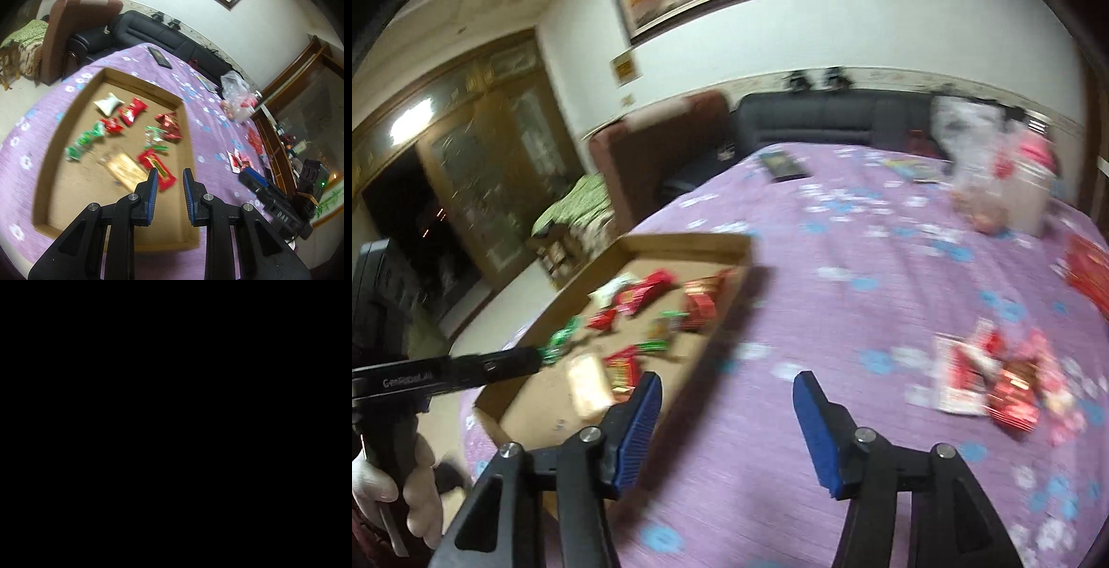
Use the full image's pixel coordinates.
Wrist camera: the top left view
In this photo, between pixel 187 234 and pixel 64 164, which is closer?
pixel 64 164

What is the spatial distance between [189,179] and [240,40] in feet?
6.453

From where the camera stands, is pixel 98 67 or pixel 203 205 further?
pixel 98 67

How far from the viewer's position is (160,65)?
471 mm

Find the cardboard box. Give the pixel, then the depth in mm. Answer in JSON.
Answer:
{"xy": [187, 134], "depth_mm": 263}

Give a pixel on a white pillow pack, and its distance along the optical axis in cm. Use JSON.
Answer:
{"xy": [109, 103], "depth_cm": 20.6}

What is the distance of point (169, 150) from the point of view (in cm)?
25.4

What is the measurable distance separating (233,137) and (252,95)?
26.8 centimetres

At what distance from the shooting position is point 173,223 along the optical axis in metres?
0.177

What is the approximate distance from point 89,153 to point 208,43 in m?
1.820

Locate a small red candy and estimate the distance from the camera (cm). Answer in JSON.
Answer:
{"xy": [112, 126], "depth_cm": 18.8}

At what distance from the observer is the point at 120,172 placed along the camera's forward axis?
165mm

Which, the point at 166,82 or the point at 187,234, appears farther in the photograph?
the point at 166,82

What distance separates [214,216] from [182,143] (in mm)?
205

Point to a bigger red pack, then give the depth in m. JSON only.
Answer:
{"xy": [132, 111], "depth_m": 0.230}

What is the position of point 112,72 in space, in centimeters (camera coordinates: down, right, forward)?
(-14.8, -12.5, 23.9)

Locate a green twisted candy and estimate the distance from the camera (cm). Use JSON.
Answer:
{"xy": [84, 141], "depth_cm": 14.9}

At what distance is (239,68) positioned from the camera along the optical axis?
1499 mm

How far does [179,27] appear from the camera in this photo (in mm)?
1162

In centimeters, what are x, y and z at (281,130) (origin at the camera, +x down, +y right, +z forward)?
(-11.9, 122.8, 109.4)

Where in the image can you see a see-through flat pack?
(125, 168)

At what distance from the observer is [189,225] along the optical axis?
0.169m

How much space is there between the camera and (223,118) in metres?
0.496
